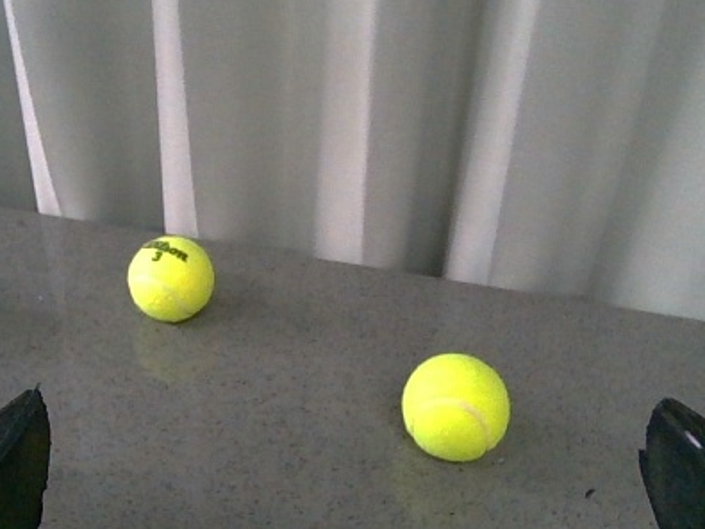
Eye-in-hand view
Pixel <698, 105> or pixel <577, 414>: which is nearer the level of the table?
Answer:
pixel <577, 414>
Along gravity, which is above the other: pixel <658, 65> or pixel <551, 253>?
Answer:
pixel <658, 65>
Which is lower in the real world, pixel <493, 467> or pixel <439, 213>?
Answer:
pixel <493, 467>
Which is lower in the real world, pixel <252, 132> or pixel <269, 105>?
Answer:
pixel <252, 132>
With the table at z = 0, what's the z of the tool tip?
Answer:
approx. 27.9cm
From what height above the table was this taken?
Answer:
approx. 35.0cm
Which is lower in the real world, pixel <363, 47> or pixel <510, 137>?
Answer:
pixel <510, 137>
